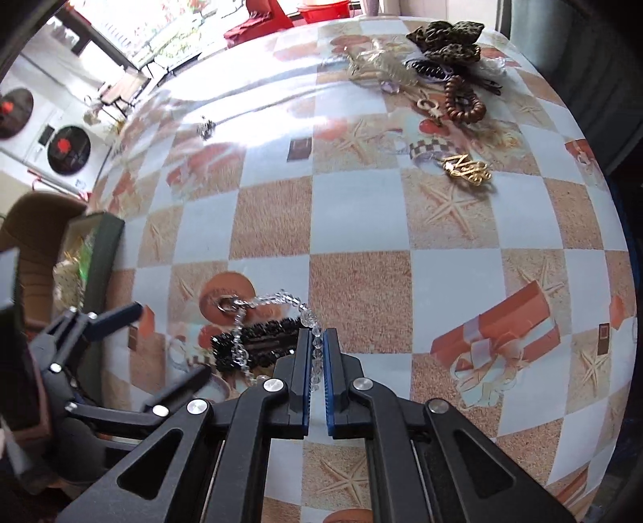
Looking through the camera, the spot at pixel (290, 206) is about 180 millimeters away.
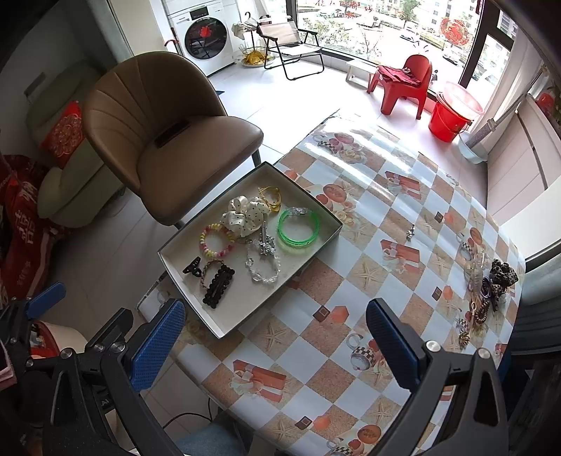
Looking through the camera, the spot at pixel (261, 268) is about 385 millimeters away.
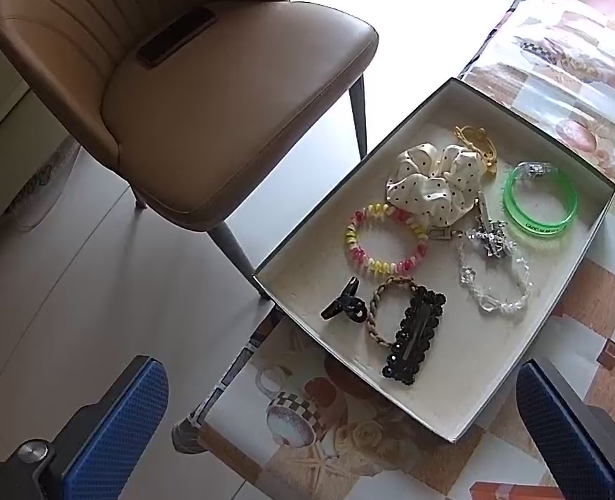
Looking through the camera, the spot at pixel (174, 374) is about 958 millimeters away.
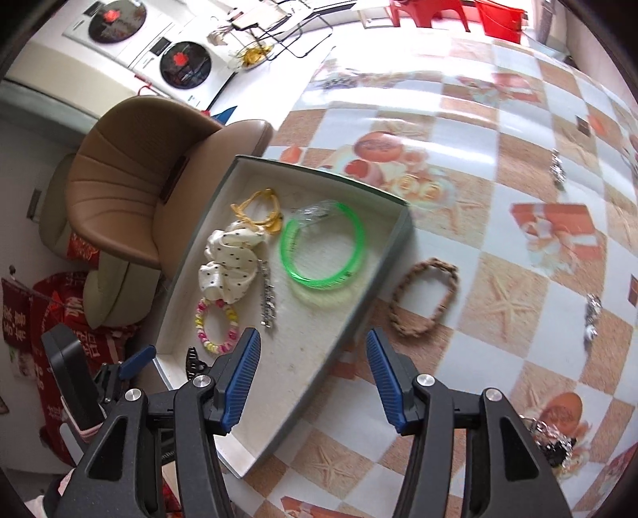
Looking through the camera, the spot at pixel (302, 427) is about 193 millimeters away.
